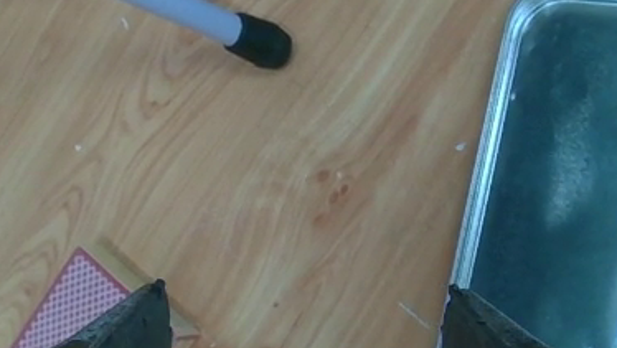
Input: Find which of point x=124, y=253 and point x=454, y=216 lies farther from the camera.
Output: point x=124, y=253
Input: depth from camera for point x=301, y=53
Answer in mm.
Output: about 317 millimetres
Input: How far into the scene is point x=589, y=333, counting from the camera? Answer in mm.
Output: about 256 millimetres
Input: How far does the camera sit from point x=545, y=182? Answer in mm.
Output: about 271 millimetres
Input: What's the distance from my viewpoint to point x=51, y=271? Answer in mm.
Output: about 343 millimetres
Input: More than 100 millimetres between the camera and point x=386, y=317? Return a boolean.
Output: true
